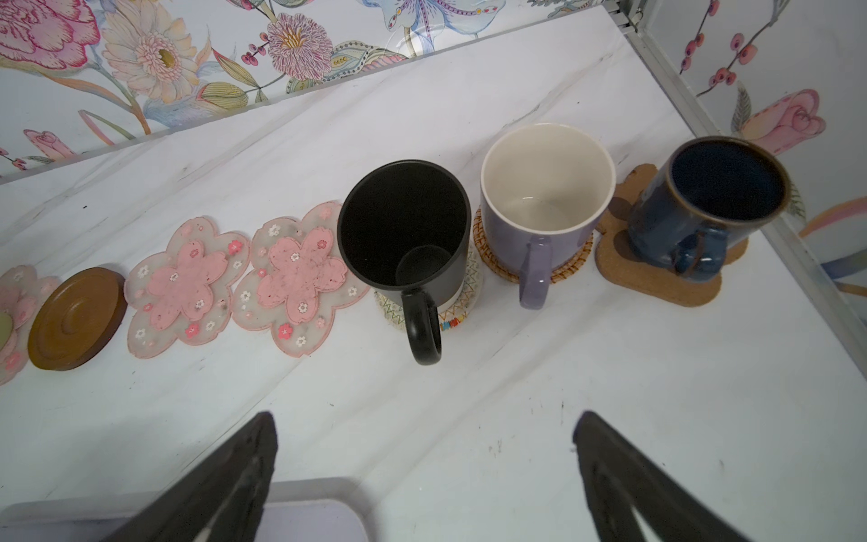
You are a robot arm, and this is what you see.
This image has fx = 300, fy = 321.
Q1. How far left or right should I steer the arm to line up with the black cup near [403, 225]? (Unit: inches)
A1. Left: 0.5 inches

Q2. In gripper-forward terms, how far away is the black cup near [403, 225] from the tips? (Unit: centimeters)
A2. 18.0 centimeters

